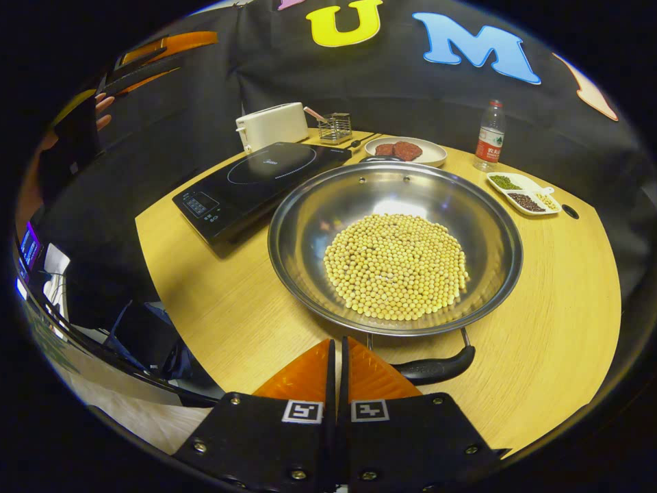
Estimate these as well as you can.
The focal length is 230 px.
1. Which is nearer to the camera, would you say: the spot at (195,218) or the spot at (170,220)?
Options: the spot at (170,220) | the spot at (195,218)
the spot at (195,218)
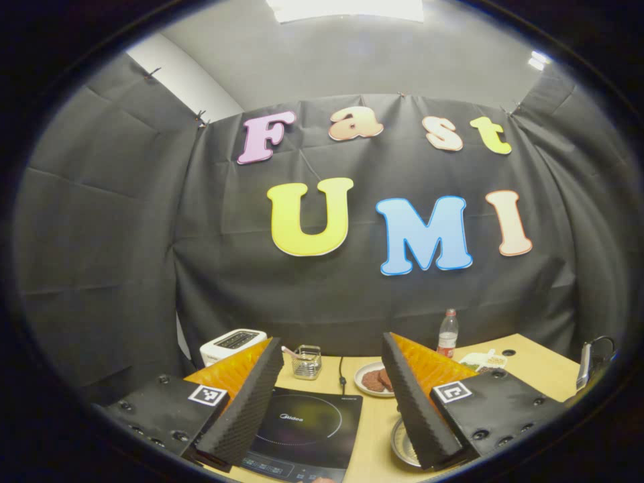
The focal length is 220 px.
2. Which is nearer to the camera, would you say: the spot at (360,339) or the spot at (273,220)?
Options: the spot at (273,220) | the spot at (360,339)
the spot at (360,339)
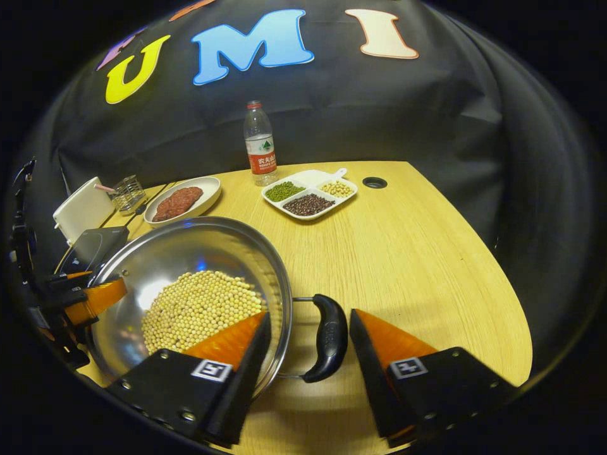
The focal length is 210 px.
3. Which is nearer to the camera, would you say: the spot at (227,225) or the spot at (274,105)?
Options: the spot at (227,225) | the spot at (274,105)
the spot at (227,225)
